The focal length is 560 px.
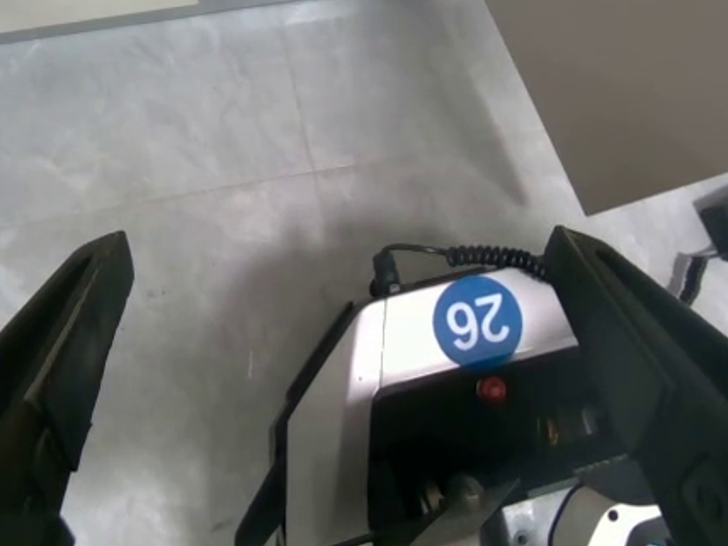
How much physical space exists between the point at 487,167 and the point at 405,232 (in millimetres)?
172

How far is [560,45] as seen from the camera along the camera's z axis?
2.486ft

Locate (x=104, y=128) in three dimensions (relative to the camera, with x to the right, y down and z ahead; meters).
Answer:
(-0.379, -0.211, 0.773)

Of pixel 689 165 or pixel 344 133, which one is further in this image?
pixel 344 133

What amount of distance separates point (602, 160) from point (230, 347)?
55.8cm

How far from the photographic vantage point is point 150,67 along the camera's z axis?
79.7cm

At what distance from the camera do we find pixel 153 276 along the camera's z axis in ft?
2.517

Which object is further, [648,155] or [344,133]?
[344,133]

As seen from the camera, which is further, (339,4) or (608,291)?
(339,4)

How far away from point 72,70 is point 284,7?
33.6 cm

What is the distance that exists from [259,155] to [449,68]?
33.7 cm

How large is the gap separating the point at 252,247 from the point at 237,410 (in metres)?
0.237

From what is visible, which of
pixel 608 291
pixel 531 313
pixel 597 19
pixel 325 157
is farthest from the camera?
pixel 325 157

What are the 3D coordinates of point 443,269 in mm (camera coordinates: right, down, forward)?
(84, -3, 619)

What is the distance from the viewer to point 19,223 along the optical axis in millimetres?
735

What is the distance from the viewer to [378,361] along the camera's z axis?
575 millimetres

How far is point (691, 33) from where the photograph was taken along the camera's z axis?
2.014 feet

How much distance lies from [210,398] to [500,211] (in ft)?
1.729

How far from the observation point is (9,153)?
2.430 feet

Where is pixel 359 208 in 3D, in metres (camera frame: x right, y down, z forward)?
(-0.009, -0.097, 0.846)

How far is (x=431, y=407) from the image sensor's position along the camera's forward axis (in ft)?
1.916

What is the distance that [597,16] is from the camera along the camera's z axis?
2.349 feet

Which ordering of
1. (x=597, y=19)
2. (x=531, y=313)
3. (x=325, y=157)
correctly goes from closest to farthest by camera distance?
1. (x=531, y=313)
2. (x=597, y=19)
3. (x=325, y=157)
